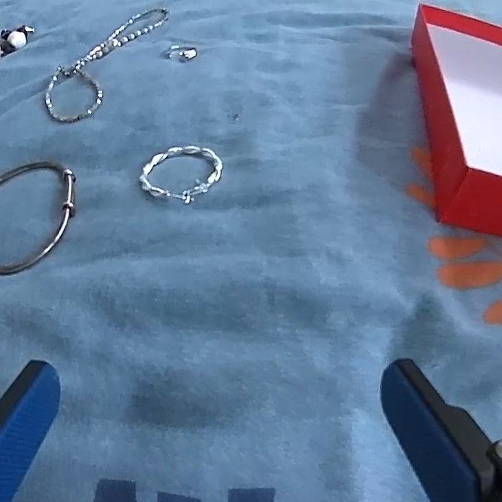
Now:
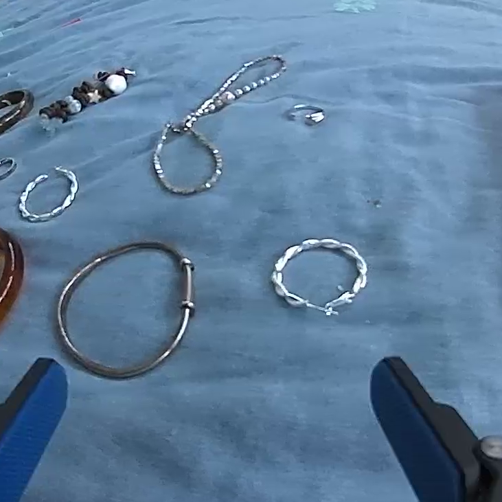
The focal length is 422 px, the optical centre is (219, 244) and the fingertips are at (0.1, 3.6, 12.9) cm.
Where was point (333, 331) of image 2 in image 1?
[191, 215]
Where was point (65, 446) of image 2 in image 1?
out of view
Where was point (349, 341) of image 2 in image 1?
[205, 222]
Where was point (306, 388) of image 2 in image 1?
[168, 261]
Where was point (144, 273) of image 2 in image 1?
[33, 187]
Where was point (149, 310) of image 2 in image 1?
[36, 215]
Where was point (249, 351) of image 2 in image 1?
[118, 236]
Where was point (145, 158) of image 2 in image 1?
[38, 97]
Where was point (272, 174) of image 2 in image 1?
[144, 99]
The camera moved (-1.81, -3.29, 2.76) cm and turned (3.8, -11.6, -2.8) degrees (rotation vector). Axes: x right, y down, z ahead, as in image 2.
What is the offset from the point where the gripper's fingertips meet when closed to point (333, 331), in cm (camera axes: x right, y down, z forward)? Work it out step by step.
In image 1: (191, 215)
Lens distortion: small
With the camera's turn undone = (191, 215) rotated by (-3.8, 11.6, 2.8) degrees = (278, 244)
Disparity in y = 244 − 331 = -87 px
Pixels from centre = 244 − 244 = 0 px
Depth = (focal length × move down − pixels from centre × move ahead) / disparity = (422 × (-3.29) − 0 × 2.76) / (-87) = (-1388.38 − 0) / (-87) = -1388.38 / (-87) = 16.0 cm
Right of the camera ≈ 4.5 cm
Down from the camera ≈ 3.4 cm
Offset = (right, down, depth) − fingertips = (4.5, 3.4, 16.0) − (0.1, 3.6, 12.9) = (4.4, -0.2, 3.1) cm
Is that point where the fingertips would close? no
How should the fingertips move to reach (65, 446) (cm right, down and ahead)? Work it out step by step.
In image 1: out of view, so can't triangulate
Depth ≈ 14.2 cm
Right of the camera ≈ -5.9 cm
Down from the camera ≈ 7.8 cm
Offset = (right, down, depth) − fingertips = (-5.9, 7.8, 14.2) − (0.1, 3.6, 12.9) = (-6.0, 4.2, 1.3) cm
Is that point where the fingertips would close? no
